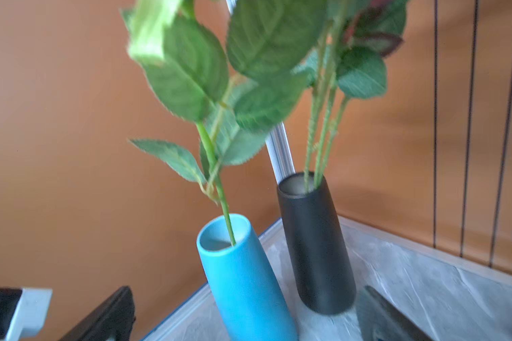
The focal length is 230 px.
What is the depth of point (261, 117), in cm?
12.7
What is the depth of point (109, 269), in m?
0.443
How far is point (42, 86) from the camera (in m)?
0.356
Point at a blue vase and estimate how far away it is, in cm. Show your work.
Pixel: (250, 301)
Edge pixels: (218, 308), (278, 284)
Size in the image = sqrt((278 - 218)^2 + (308 - 284)^2) = 65 px
True size ≈ 8.0 cm
Distance from the camera = focal length * true size / size in the image = 230 * 8.0 / 65 = 28.3 cm
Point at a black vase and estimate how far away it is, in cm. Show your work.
Pixel: (322, 268)
Edge pixels: (298, 172), (333, 314)
Size in the image = sqrt((333 - 298)^2 + (314 - 172)^2) = 146 px
True size ≈ 21.9 cm
Distance from the camera = focal length * true size / size in the image = 230 * 21.9 / 146 = 34.5 cm
